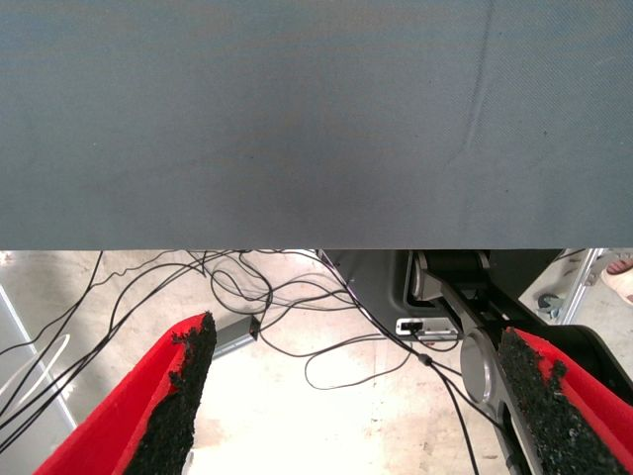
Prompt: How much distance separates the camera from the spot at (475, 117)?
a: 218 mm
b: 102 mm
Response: a

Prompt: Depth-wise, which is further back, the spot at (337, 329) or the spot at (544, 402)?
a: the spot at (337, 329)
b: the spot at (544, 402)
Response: a

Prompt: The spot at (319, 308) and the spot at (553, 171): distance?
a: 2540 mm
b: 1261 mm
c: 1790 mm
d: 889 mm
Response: b

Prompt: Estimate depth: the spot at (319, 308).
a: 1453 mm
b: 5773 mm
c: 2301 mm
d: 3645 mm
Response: a

